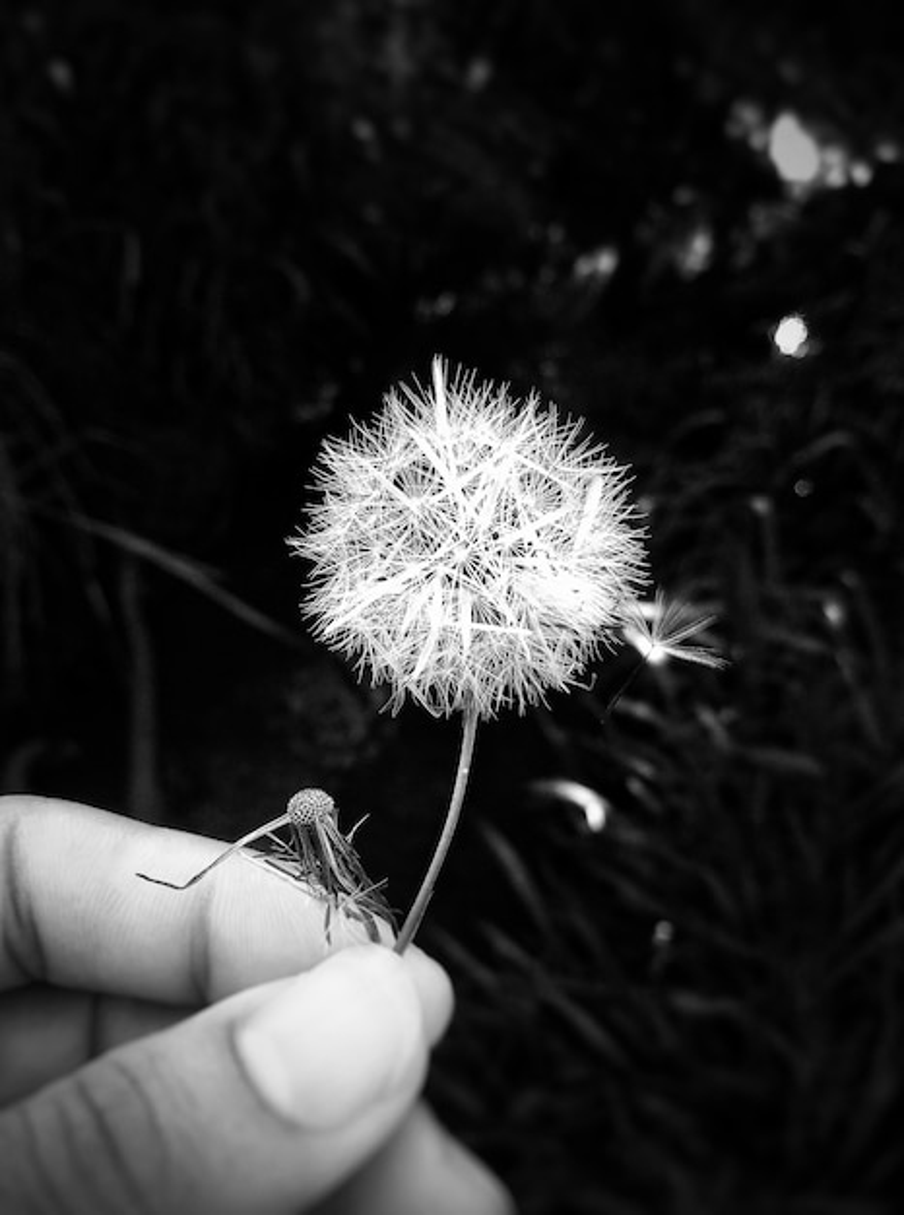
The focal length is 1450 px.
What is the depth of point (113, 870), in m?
0.165
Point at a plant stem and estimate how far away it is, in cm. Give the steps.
Location: (445, 833)
Endpoints: (404, 952), (472, 705)
Apparent size = sqrt((472 - 404)^2 + (952 - 705)^2) = 256 px
Actual size: about 2.2 cm
Distance = focal length * actual size / apparent size = 1450 * 2.2 / 256 = 12.5 cm
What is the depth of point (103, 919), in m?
0.164
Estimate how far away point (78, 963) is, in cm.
16.6
